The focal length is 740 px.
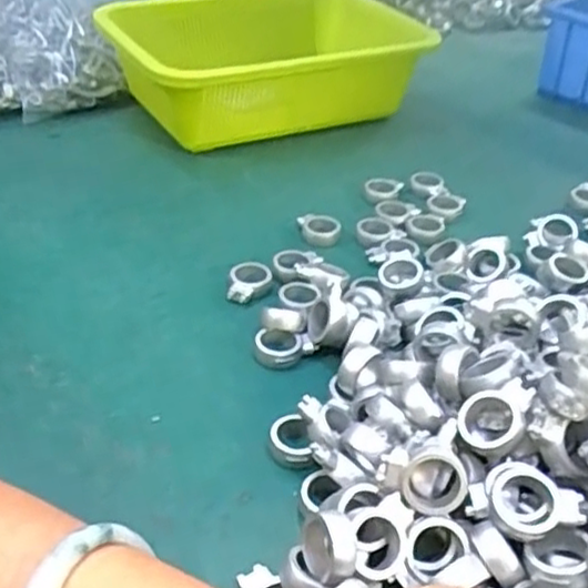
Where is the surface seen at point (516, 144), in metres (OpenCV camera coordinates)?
(0.192, -0.129, 0.646)

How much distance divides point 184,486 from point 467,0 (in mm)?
797

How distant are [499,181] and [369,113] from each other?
0.133 metres

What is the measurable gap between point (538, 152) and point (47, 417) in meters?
0.472

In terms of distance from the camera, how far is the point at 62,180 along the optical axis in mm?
553

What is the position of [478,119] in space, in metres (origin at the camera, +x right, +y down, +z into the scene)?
(0.167, -0.158, 0.675)

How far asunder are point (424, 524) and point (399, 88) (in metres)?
0.461

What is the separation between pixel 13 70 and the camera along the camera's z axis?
0.643 metres

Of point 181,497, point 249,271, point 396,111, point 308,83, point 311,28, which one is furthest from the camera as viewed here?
point 311,28

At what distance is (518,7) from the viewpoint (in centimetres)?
93.5

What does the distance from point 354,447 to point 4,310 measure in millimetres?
224

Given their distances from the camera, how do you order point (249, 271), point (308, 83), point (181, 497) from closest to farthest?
point (181, 497), point (249, 271), point (308, 83)

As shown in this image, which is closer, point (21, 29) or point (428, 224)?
point (428, 224)

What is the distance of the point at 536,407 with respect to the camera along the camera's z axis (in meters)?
0.299

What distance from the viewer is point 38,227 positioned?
0.488 metres

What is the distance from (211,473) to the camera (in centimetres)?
33.0

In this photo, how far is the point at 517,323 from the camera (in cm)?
36.7

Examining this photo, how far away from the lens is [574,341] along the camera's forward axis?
31.8 cm

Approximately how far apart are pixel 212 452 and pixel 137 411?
0.047 metres

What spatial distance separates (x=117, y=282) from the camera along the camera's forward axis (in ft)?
1.467

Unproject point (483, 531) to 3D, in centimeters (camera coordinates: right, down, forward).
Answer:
(7.2, 9.1, 28.3)

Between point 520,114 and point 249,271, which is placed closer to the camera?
point 249,271
